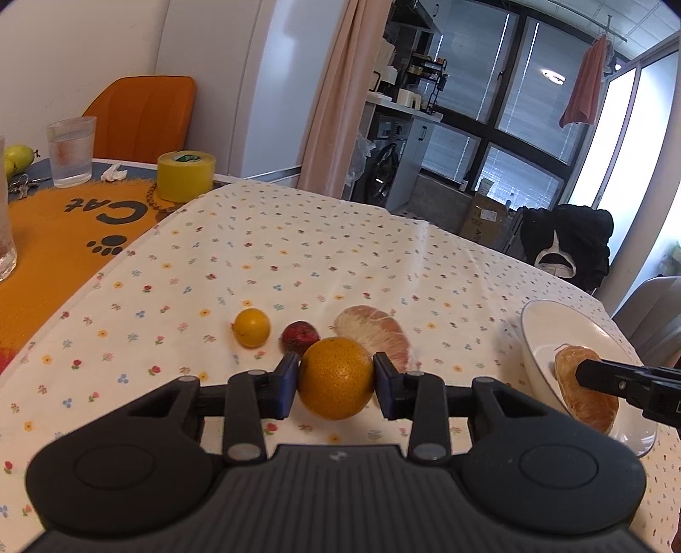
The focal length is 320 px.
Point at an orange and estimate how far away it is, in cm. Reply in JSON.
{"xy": [336, 369], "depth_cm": 13.1}
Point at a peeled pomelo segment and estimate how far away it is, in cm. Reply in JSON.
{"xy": [367, 325], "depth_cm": 23.2}
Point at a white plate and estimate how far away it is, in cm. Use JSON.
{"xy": [549, 325], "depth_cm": 28.7}
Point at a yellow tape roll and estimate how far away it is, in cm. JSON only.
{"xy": [185, 173], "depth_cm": 34.2}
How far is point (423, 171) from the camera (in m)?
2.64
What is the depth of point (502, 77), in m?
1.97
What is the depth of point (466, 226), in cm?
232.8
